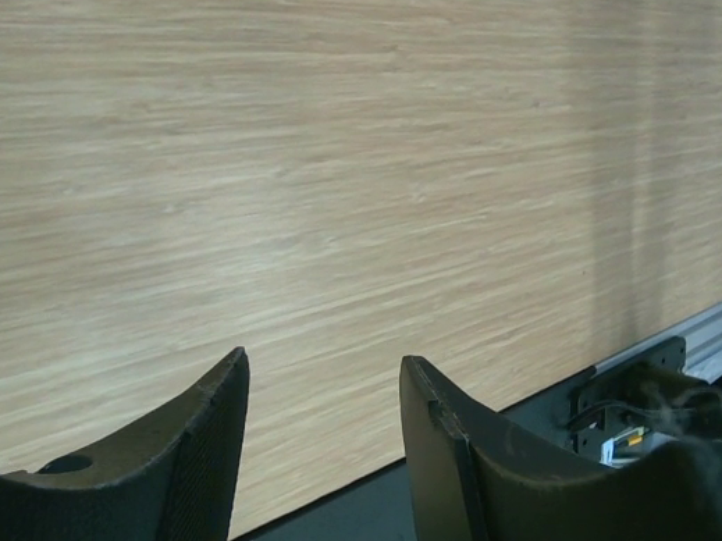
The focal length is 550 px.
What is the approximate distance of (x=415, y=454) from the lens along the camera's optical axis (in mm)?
115

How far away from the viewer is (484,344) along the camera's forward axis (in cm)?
43.9

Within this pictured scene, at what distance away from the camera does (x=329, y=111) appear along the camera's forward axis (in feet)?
1.085

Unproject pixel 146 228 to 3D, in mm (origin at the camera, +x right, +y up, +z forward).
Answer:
(-110, 21, 277)

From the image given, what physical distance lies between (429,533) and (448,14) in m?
0.356

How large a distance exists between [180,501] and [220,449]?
2.9 cm

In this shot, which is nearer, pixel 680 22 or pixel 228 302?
pixel 228 302

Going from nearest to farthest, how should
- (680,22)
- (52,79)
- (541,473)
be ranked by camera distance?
(541,473), (52,79), (680,22)

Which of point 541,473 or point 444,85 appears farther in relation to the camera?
point 444,85

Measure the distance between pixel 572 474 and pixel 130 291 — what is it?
0.256m

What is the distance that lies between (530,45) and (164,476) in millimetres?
437

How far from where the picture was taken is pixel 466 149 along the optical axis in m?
0.401

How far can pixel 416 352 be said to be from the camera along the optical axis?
397 millimetres

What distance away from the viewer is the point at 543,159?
0.451m

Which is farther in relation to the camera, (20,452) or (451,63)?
(451,63)

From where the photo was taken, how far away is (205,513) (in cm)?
8.8

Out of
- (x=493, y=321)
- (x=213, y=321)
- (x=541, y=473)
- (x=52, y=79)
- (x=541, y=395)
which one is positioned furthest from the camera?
(x=541, y=395)

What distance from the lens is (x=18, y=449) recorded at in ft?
0.831

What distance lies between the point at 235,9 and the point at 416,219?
0.172 meters

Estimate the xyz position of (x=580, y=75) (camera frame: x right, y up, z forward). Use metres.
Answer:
(0.182, 0.162, 0.465)

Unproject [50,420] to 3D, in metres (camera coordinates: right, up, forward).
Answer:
(-0.154, -0.074, 0.260)

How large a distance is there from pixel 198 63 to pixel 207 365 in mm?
162

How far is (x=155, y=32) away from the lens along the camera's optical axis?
0.268m
